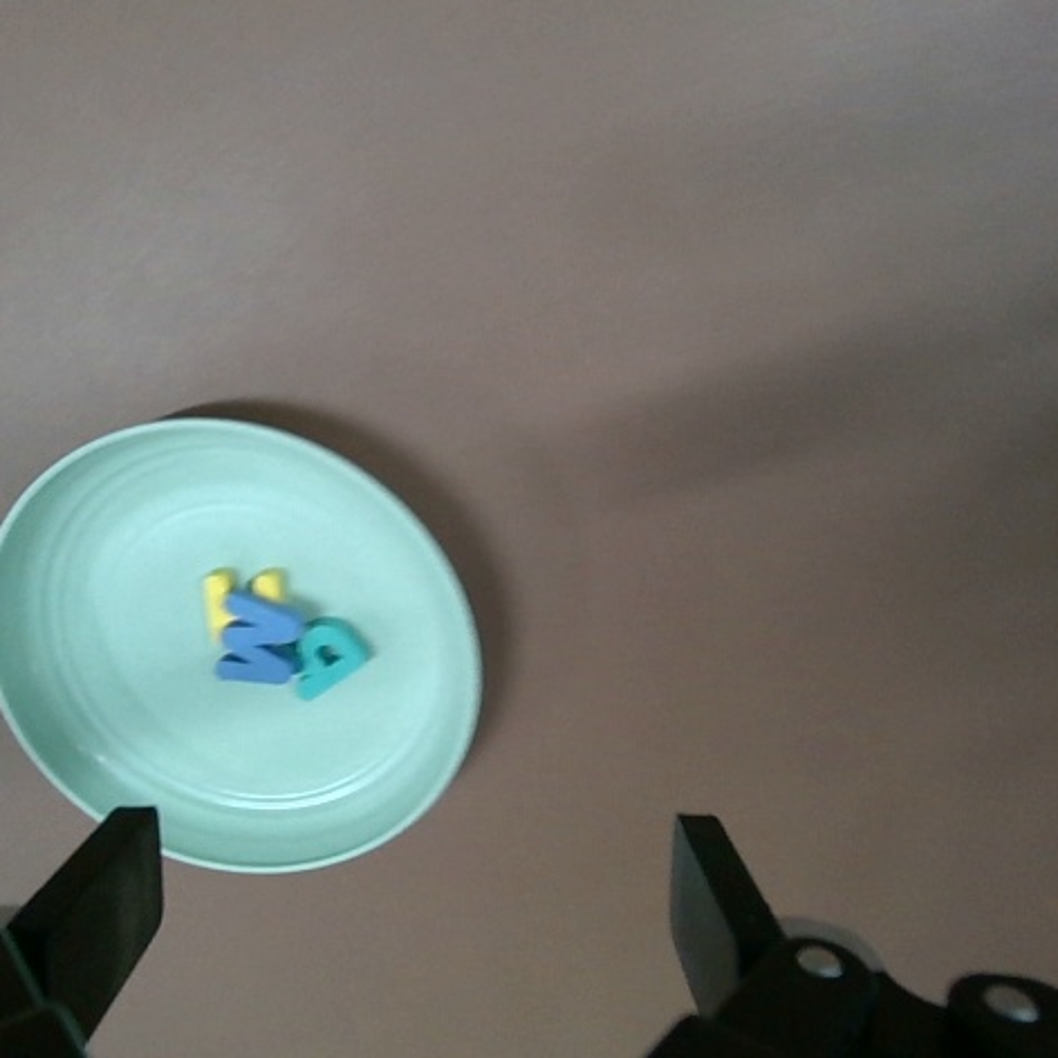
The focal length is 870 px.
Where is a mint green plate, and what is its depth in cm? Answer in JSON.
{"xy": [265, 778], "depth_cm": 38.1}
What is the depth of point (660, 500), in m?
0.332
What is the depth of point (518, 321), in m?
0.314
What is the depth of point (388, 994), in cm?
42.7
